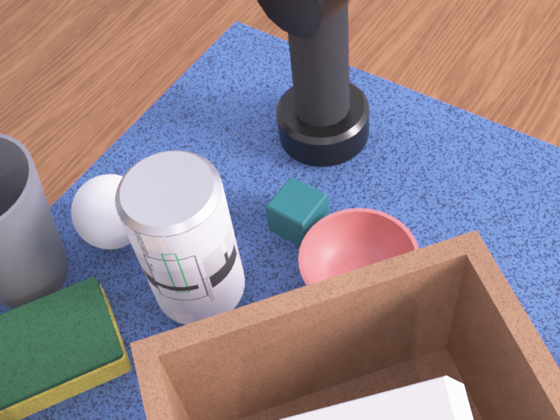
Prompt: Which lies at a shorter distance from the camera: the cube at x=296, y=210 or the can at x=182, y=234? Reply in plain English.
Response: The can, it seems.

Prompt: Which lies at a shorter distance from the camera: the ball at x=99, y=213 or the surface at x=108, y=113? Reply in plain English.
Response: The ball at x=99, y=213, it seems.

Prompt: Which lies at a shorter distance from the camera: the surface at x=267, y=325 or the surface at x=89, y=83? Reply in plain English.
Response: The surface at x=267, y=325, it seems.

Prompt: Which lies at a shorter distance from the camera: the surface at x=357, y=367 or the surface at x=405, y=32? Reply in plain English.
Response: The surface at x=357, y=367, it seems.

